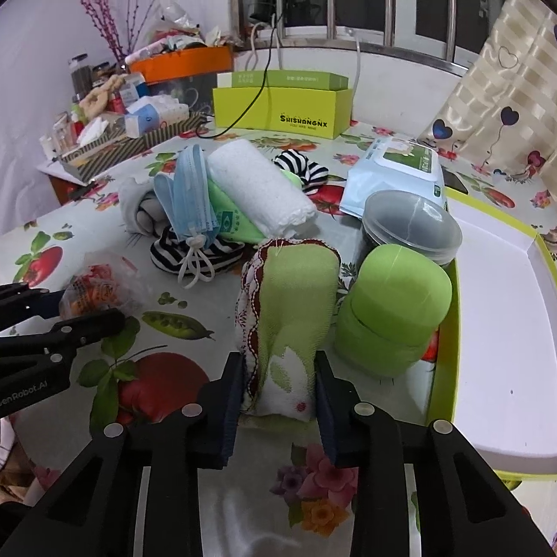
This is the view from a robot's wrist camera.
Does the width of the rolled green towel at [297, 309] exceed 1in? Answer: yes
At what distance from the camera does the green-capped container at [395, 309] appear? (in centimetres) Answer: about 10.4cm
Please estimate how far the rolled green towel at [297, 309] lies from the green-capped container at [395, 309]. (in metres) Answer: about 0.048m
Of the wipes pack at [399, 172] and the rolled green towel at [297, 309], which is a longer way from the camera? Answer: the wipes pack
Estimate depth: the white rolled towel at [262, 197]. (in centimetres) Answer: about 17.9cm
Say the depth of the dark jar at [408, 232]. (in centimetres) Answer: about 14.0cm
